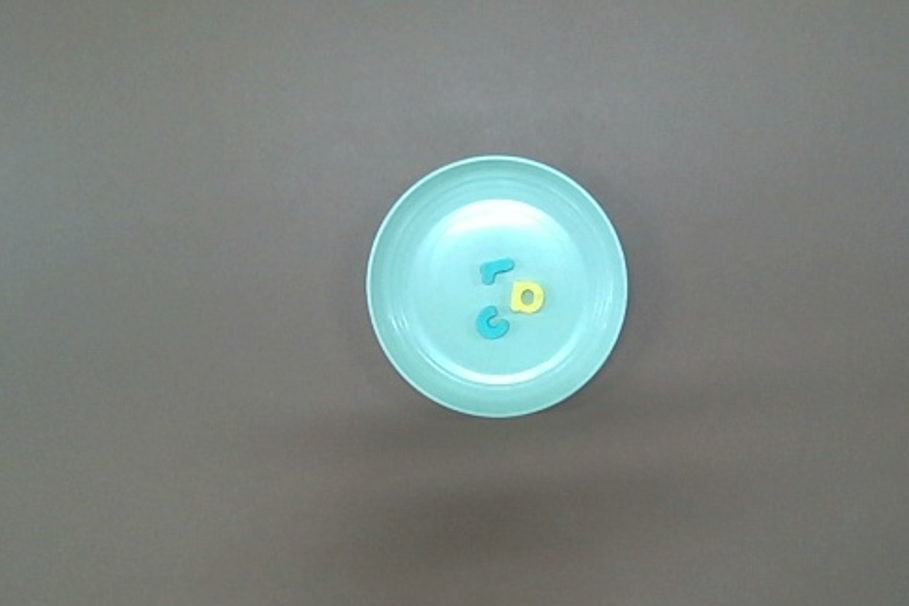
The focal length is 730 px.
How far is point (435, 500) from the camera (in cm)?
60.4
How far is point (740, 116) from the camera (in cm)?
54.5
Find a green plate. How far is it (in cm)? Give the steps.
Pixel: (433, 347)
Endpoints: (366, 288), (628, 288)
Size in the image = 628 - 366 = 262 px
True size: about 19.8 cm
Distance = focal length * true size / size in the image = 730 * 19.8 / 262 = 55.2 cm
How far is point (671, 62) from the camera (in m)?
0.540
